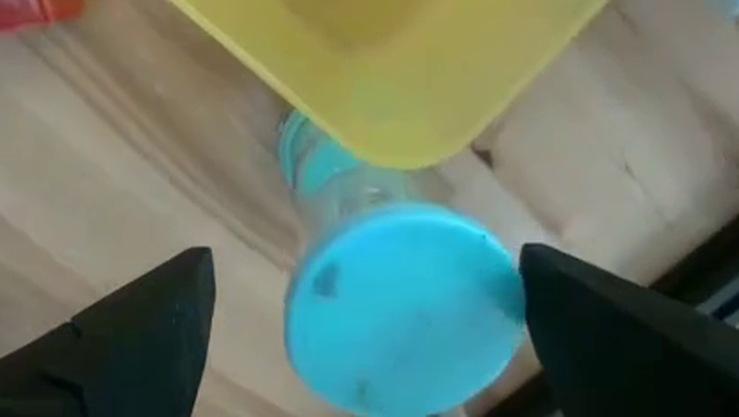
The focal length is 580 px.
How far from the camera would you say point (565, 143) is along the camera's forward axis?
0.674ft

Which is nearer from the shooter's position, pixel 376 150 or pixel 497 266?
pixel 497 266

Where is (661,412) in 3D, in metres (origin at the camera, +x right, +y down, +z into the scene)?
(0.035, 0.025, 0.075)

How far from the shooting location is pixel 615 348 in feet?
0.270

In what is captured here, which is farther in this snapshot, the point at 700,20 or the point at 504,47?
the point at 700,20

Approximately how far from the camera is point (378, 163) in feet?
0.398

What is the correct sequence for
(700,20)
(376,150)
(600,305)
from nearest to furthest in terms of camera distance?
(600,305)
(376,150)
(700,20)

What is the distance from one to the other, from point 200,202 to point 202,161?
0.049ft

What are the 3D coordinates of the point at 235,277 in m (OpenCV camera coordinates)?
(-0.049, 0.025, 0.208)

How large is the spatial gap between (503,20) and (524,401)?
0.526 feet

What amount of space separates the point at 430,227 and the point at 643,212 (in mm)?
158

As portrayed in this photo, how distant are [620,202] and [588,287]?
14.6 cm

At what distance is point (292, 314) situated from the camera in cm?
9.8

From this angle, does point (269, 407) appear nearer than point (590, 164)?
No

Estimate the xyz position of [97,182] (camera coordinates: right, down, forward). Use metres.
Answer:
(-0.091, -0.008, 0.184)

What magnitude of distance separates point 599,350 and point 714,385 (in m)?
0.020

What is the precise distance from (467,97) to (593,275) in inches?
2.20

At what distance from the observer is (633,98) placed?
0.663ft

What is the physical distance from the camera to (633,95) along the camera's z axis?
20.1 centimetres

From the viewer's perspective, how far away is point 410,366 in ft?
0.351

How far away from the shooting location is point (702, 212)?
0.228 metres

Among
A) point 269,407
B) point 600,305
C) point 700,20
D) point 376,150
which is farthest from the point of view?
point 269,407

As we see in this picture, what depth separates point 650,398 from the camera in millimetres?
76
